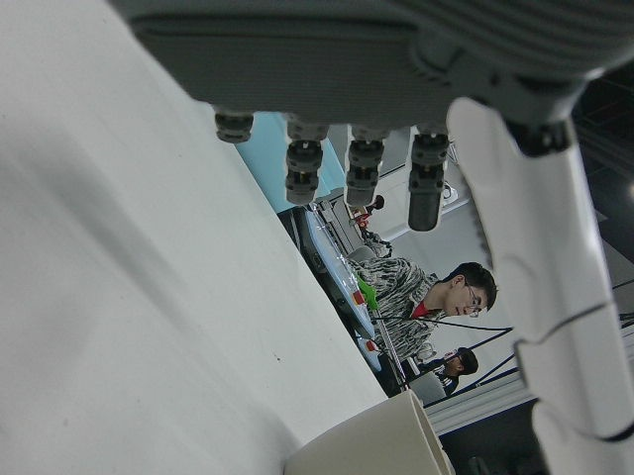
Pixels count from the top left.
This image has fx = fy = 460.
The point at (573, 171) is 17.2 centimeters above the tabletop.
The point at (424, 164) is 16.6 centimeters above the tabletop.
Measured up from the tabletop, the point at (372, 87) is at 14.9 centimeters.
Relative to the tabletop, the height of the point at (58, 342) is 0.0 centimeters.
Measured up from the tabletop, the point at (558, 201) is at 16.8 centimeters.
